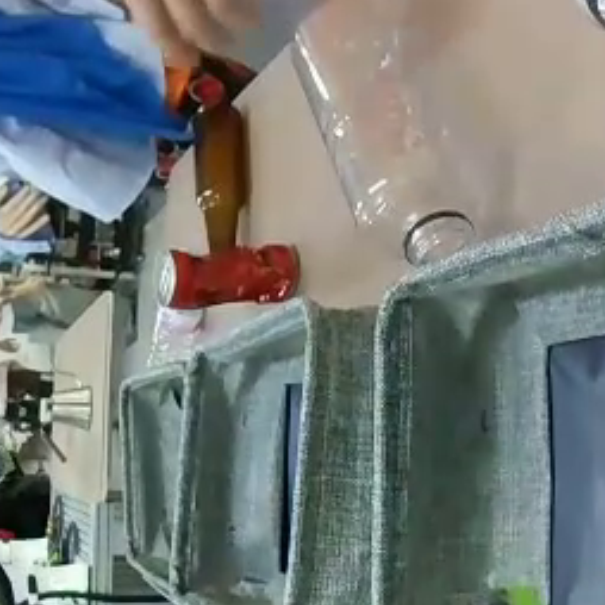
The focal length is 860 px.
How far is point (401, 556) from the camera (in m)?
0.416
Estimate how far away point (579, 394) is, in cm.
38.7
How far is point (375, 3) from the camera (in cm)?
63.6
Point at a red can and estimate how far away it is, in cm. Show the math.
Position in the image: (239, 275)
Opposite edges: (160, 281), (298, 274)
Apparent size = √((298 − 160)² + (281 − 274)²) = 138 px
Real size ≈ 12.3 cm
Distance from the camera = focal length × real size / apparent size = 860 × 12.3 / 138 = 76.7 cm
